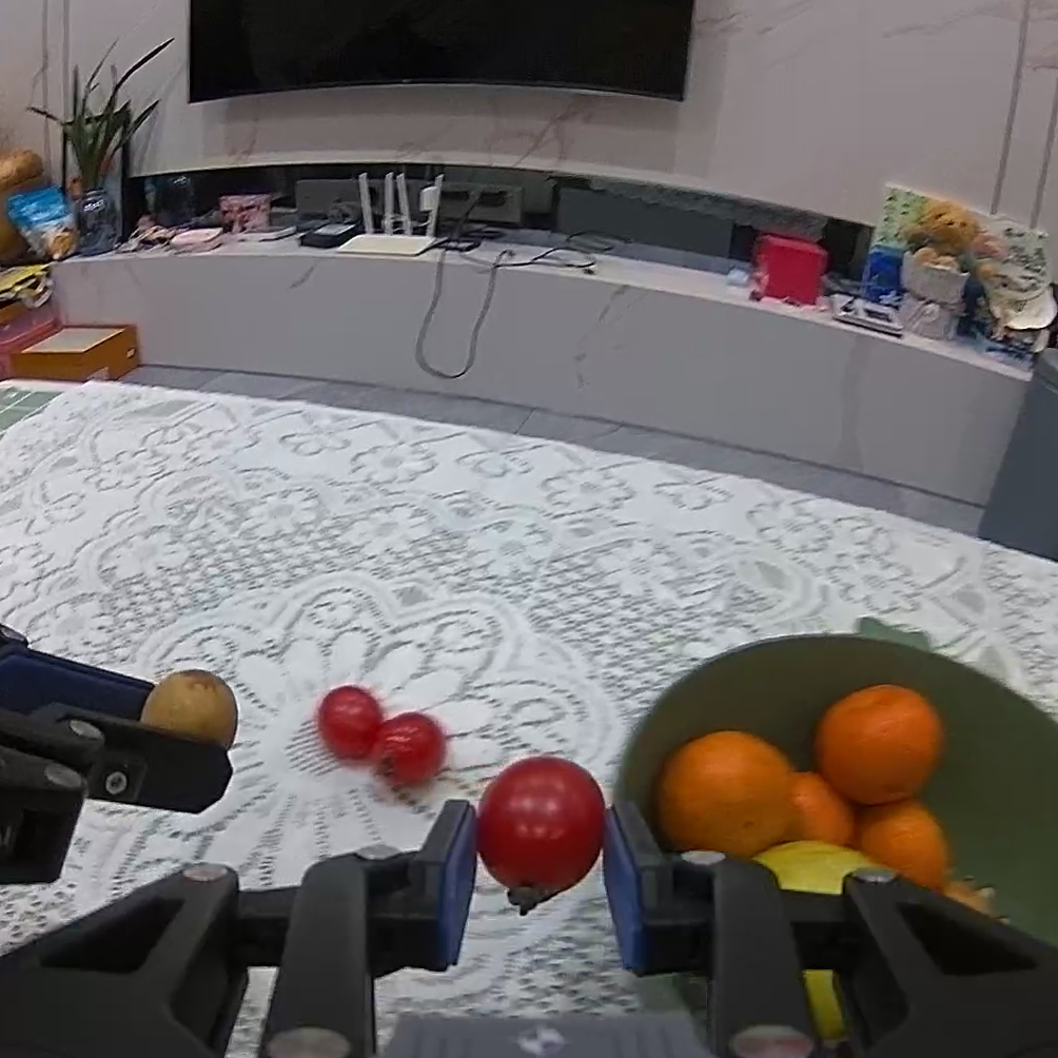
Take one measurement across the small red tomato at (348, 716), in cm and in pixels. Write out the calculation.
Physical size ≈ 3.0 cm
Opposite edges: (334, 754), (360, 687)
Apparent size = √((360 - 334)² + (754 - 687)²) = 72 px
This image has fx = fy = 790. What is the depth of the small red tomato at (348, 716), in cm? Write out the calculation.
Distance from the camera = focal length × physical size / apparent size = 790 × 3.0 / 72 = 32.9 cm
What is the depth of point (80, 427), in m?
0.58
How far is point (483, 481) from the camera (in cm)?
52.8
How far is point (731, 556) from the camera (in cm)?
47.7
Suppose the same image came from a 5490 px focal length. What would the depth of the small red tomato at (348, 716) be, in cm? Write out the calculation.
Distance from the camera = focal length × physical size / apparent size = 5490 × 3.0 / 72 = 228.8 cm
